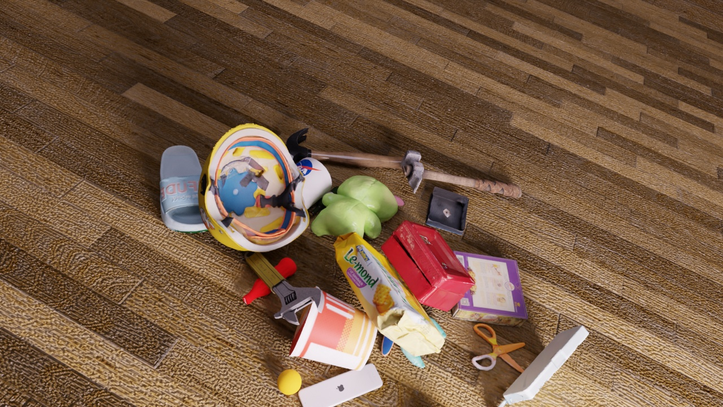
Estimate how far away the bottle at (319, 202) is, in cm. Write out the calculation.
Opposite edges: (308, 213), (338, 187)
Physical span across the view ≈ 8.6 cm
Span in the image = sqrt((338 - 308)^2 + (213 - 187)^2) = 40 px
Focal length ≈ 520 px
Depth = focal length * physical span / span in the image = 520 * 8.6 / 40 = 111.8 cm
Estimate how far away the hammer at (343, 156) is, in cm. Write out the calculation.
Opposite edges: (288, 150), (402, 158)
Physical span across the view ≈ 27.4 cm
Span in the image = sqrt((402 - 288)^2 + (158 - 150)^2) = 114 px
Depth = focal length * physical span / span in the image = 520 * 27.4 / 114 = 125.0 cm
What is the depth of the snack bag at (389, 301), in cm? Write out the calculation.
Opposite edges: (338, 237), (429, 354)
Physical span across the view ≈ 26.6 cm
Span in the image = sqrt((429 - 338)^2 + (354 - 237)^2) = 148 px
Depth = focal length * physical span / span in the image = 520 * 26.6 / 148 = 93.5 cm
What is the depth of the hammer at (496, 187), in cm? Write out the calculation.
Opposite edges: (402, 158), (519, 197)
Physical span across the view ≈ 29.7 cm
Span in the image = sqrt((519 - 402)^2 + (197 - 158)^2) = 123 px
Depth = focal length * physical span / span in the image = 520 * 29.7 / 123 = 125.6 cm
